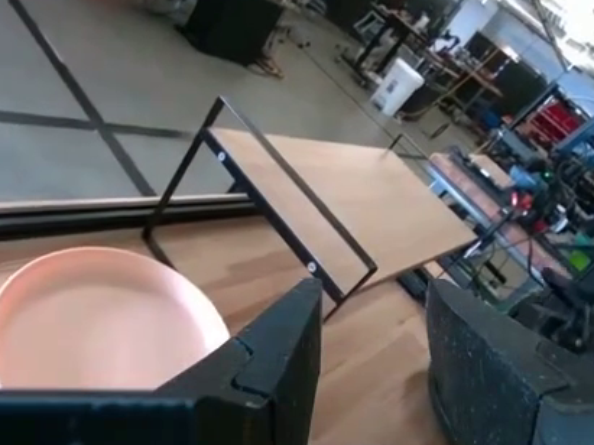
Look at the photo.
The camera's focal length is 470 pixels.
Query: What's the as-the-crow-flies distance from the peach plate seen at <103, 321> to the surface at <291, 49>?
a: 11.8 feet
b: 17.1 feet
Result: b
Query: For this image, determine the depth of the peach plate seen at <103, 321>.
a: 2.8 feet
b: 1.3 feet
c: 0.6 feet
d: 0.3 feet
Result: b
Query: How far is the surface at <81, 28> from me, looking through this camera?
a: 2.9 feet
b: 9.1 feet
c: 5.1 feet
Result: b
Query: Determine whether the surface at <298, 321> or the surface at <367, 32> is closer to the camera.
a: the surface at <298, 321>
b: the surface at <367, 32>
Result: a
Query: Compute the norm of the vector from the surface at <25, 44> to the surface at <298, 321>.
a: 8.9 feet
b: 5.4 feet
Result: a
Query: How far back from the lens is the surface at <291, 49>?
a: 17.1 feet
b: 5.3 feet
c: 9.5 feet
Result: a
Query: The surface at <81, 28> from the surface at <367, 32>, distance?
a: 9.4 feet
b: 13.2 feet
Result: a
